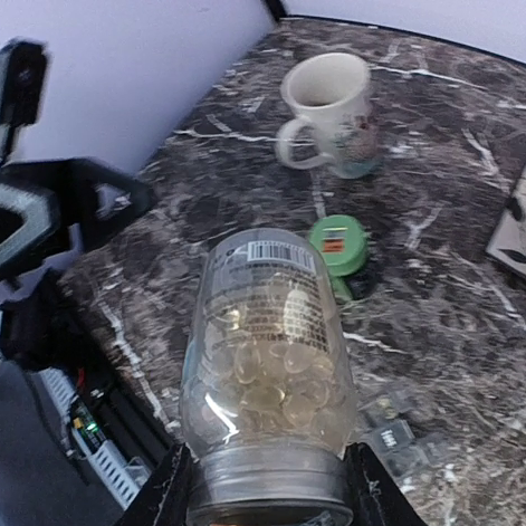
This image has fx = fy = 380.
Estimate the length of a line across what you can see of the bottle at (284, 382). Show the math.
Actual size ≈ 4.5 cm
Opposite edges: (182, 381), (352, 383)
Apparent size = √((352 - 182)² + (383 - 381)²) = 170 px
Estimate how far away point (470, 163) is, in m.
0.412
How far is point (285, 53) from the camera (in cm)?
63.3
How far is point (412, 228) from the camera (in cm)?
41.3
